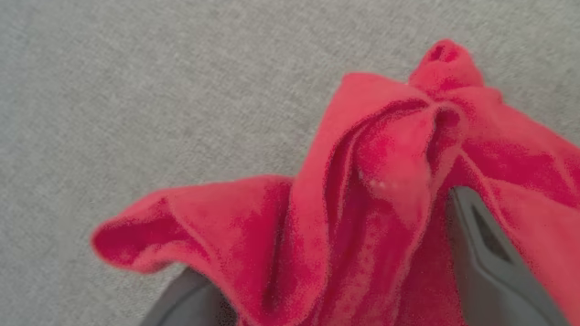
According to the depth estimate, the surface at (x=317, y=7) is 18.2 centimetres from the camera.
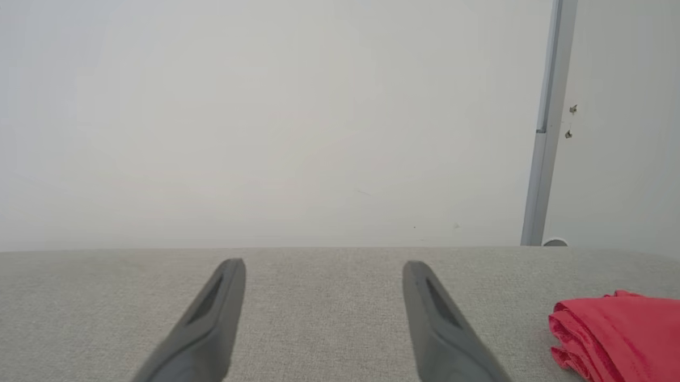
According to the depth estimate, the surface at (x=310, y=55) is 55.7 centimetres from the camera.
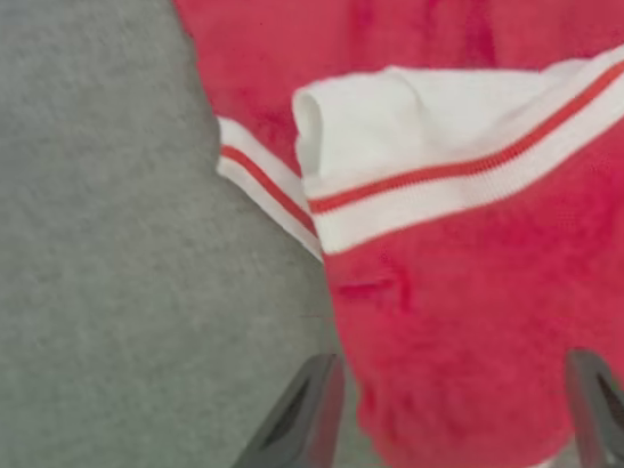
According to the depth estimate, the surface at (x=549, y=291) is 15.6 centimetres from the camera.
